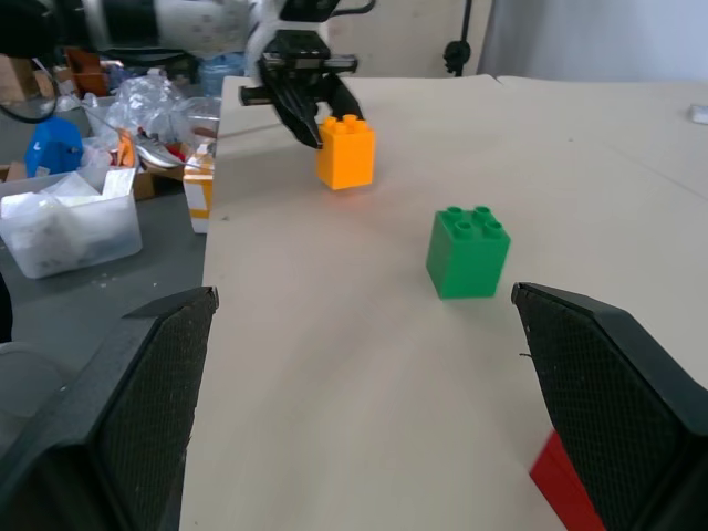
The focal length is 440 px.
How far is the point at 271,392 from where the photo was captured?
18.6 cm

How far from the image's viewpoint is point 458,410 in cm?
18.1

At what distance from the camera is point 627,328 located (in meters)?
0.07

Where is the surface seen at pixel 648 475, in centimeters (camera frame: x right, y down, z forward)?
(4.3, 3.0, 6.1)

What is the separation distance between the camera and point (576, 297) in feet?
0.28

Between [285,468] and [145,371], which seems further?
[285,468]

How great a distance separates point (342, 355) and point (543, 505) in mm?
98

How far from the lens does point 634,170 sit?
15.59 inches

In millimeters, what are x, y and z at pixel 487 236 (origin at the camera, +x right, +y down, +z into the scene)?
(73, -14, 227)

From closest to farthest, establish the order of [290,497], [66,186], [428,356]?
[290,497] → [428,356] → [66,186]

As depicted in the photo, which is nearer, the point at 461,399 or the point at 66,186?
the point at 461,399

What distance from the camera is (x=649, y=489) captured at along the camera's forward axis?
61mm

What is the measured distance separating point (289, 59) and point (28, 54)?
0.19 m

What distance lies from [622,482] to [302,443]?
12.3cm

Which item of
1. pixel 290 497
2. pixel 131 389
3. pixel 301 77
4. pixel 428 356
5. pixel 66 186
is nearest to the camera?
pixel 131 389

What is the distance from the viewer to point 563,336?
0.269ft

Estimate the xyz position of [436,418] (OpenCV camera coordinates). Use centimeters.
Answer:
(3.6, 6.3, 17.8)

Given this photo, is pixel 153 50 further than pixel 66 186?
No

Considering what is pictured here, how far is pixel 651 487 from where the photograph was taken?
61 mm

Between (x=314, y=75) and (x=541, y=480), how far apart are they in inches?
12.38

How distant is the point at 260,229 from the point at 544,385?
23.0 centimetres

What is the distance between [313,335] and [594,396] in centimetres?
15.4

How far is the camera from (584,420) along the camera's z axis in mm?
75
